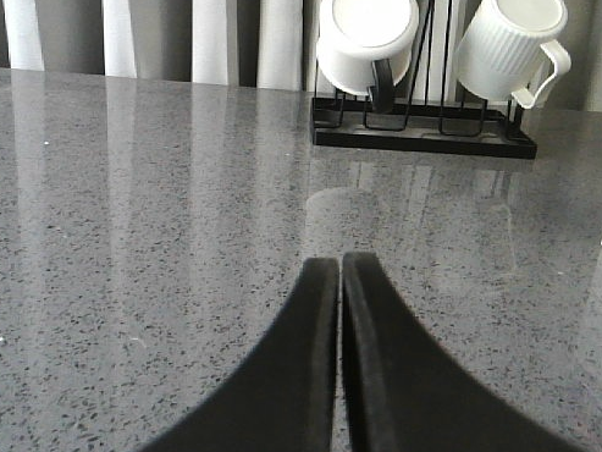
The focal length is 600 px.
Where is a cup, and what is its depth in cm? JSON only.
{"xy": [508, 40], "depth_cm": 53.1}
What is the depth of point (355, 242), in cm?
40.5
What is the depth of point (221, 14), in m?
0.746
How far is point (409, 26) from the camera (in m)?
0.514
